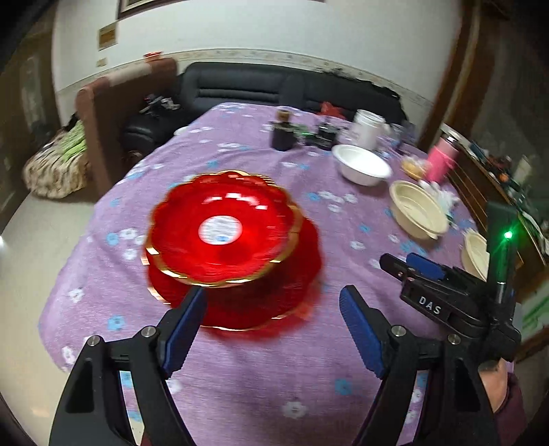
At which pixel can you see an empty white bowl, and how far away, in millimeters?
(362, 164), 441 millimeters

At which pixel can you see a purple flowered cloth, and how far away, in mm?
(261, 371), 177 mm

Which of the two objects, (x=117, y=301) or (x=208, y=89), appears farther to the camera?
(x=208, y=89)

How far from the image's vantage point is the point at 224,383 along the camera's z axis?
16.1 cm

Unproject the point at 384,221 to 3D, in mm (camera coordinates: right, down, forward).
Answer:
(210, -19, 361)

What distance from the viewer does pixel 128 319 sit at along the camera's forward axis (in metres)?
0.180

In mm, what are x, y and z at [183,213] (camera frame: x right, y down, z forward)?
(-107, -20, 234)

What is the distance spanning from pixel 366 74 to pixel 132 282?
1962 mm

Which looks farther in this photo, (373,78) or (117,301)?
(373,78)

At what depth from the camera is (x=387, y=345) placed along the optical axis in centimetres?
6.8

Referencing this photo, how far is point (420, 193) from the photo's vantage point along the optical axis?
1.254 ft

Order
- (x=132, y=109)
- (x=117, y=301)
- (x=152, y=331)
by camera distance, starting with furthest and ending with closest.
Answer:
1. (x=132, y=109)
2. (x=117, y=301)
3. (x=152, y=331)

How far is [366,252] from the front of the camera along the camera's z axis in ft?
1.000

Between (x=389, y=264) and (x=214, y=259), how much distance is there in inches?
7.16

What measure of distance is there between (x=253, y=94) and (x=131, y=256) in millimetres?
1477

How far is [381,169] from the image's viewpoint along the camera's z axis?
404 mm

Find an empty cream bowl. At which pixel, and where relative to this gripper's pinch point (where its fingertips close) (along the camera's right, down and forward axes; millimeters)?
(417, 209), offset (325, -83, 265)

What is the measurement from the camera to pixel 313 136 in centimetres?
50.4

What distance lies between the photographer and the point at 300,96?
4.193ft

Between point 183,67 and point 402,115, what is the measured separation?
6.248 ft
